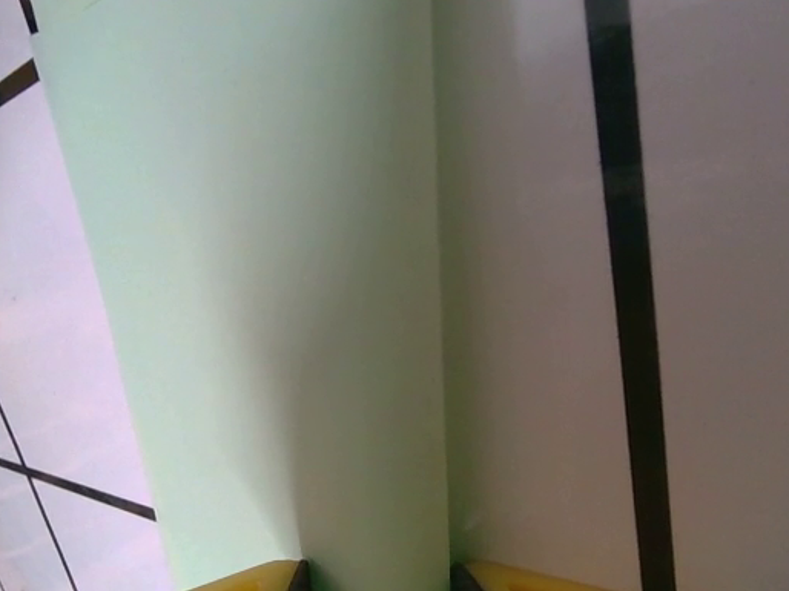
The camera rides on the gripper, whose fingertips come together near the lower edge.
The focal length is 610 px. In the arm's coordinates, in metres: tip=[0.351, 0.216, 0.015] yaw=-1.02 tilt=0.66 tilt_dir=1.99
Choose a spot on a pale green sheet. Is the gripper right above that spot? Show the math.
Pale green sheet: at (247, 128)
Where the gripper would land: (388, 587)
Gap right in the picture ≈ -0.025 m
Gap up in the picture ≈ 0.067 m
Picture right, in the arm's axes = (cos(yaw), sin(yaw)) = (cos(-1.02), sin(-1.02)) = (0.523, -0.852)
Picture up, in the arm's axes = (-sin(yaw), cos(yaw)) = (0.852, 0.523)
Move = gap right × picture right + gap up × picture up = -0.025 × (0.523, -0.852) + 0.067 × (0.852, 0.523) = (0.044, 0.056) m
Goal = tip + move = (0.351, 0.216) + (0.044, 0.056) = (0.395, 0.272) m
Distance to move = √(0.044² + 0.056²) = 0.071 m
Lined up (within 0.02 m)? 0.071 ≥ 0.02, so no
